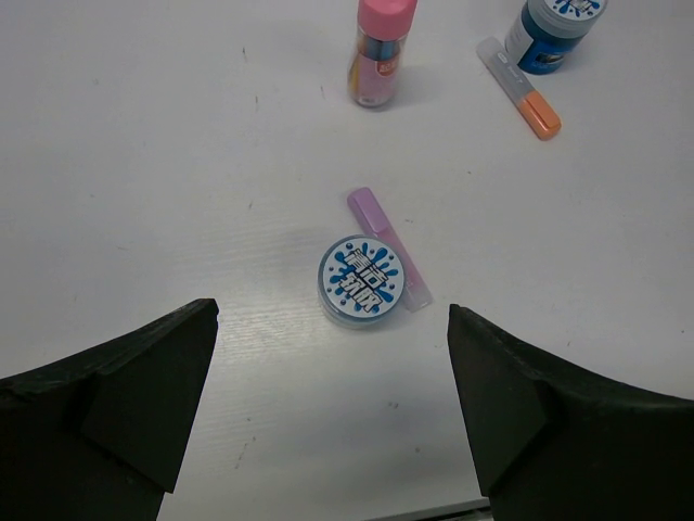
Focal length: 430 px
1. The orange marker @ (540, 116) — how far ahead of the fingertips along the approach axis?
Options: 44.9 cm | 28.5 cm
28.5 cm
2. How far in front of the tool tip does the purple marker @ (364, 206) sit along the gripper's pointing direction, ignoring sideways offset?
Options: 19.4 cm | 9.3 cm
19.4 cm
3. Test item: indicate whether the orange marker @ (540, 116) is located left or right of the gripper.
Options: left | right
right
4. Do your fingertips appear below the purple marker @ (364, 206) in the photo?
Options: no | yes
yes
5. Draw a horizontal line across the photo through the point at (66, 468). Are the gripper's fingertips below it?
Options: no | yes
no
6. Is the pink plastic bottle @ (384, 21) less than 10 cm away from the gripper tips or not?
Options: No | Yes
No
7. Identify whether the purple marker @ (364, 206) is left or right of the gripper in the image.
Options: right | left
right
